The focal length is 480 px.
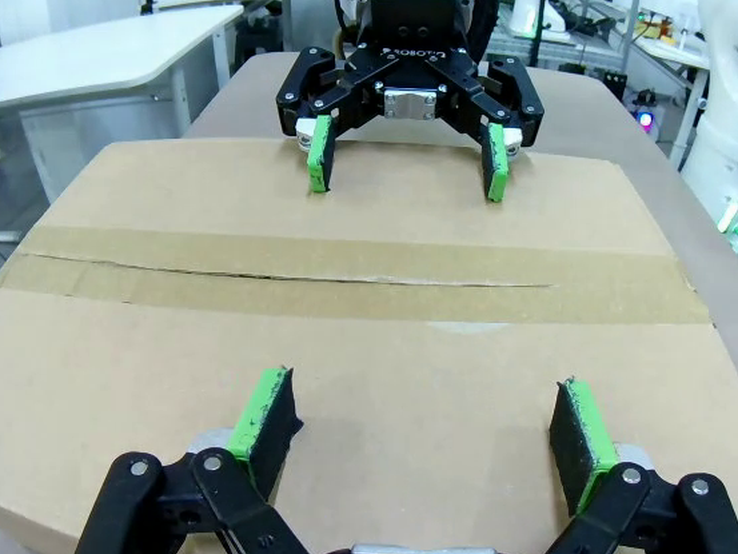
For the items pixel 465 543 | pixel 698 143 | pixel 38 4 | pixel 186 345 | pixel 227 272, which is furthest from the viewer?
pixel 38 4

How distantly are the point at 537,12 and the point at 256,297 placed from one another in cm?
155.8

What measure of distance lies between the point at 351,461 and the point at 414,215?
132 mm

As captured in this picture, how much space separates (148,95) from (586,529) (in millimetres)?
1065

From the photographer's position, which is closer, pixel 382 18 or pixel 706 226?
pixel 382 18

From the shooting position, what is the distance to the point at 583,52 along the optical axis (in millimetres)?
1363

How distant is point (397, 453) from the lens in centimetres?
13.5

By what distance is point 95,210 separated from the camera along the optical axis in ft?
0.783

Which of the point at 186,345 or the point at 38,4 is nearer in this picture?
the point at 186,345

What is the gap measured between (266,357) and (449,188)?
138 mm

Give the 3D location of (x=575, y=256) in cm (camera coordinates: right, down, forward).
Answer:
(9.6, -0.9, 21.0)

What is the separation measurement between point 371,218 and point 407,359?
3.39 inches

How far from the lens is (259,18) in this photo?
2.396m

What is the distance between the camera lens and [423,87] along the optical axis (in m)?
0.271

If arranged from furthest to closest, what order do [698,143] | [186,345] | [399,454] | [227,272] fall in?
[698,143], [227,272], [186,345], [399,454]

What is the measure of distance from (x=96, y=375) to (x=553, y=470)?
0.156m

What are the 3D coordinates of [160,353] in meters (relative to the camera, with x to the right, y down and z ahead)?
(-0.076, 0.028, 0.164)

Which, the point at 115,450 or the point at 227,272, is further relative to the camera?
the point at 227,272

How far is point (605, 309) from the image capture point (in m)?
0.185

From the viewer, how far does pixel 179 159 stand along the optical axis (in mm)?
277

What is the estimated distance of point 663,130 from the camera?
198.3 cm

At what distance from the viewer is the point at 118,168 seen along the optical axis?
0.272m

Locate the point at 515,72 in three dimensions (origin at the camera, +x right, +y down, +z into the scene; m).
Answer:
(0.088, -0.124, 0.266)
